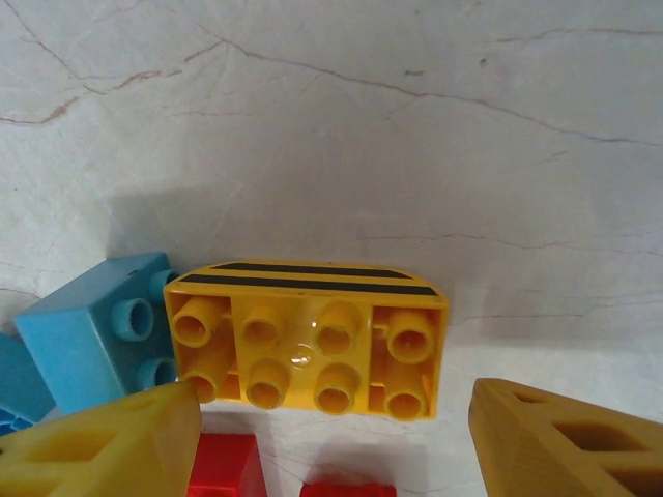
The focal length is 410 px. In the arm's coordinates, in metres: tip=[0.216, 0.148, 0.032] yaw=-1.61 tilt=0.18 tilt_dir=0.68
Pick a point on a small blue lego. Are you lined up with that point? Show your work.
Small blue lego: pixel (98, 331)
Spot straight below the gripper: (333, 403)
Gap right in the image ≈ -0.048 m
Gap up in the image ≈ 0.020 m
Image right, in the arm's axes = (cos(yaw), sin(yaw)) = (cos(-1.61), sin(-1.61)) = (-0.039, -0.999)
Image up, in the arm's axes = (-sin(yaw), cos(yaw)) = (0.999, -0.039)
Move = gap right * image right + gap up * image up = -0.048 * (-0.039, -0.999) + 0.020 * (0.999, -0.039) = (0.022, 0.047) m
Goal = tip + move = (0.216, 0.148) + (0.022, 0.047) = (0.238, 0.195) m
Distance to move = sqrt(0.022^2 + 0.047^2) = 0.052 m
Lined up (within 0.02 m)? 0.052 >= 0.02, so no
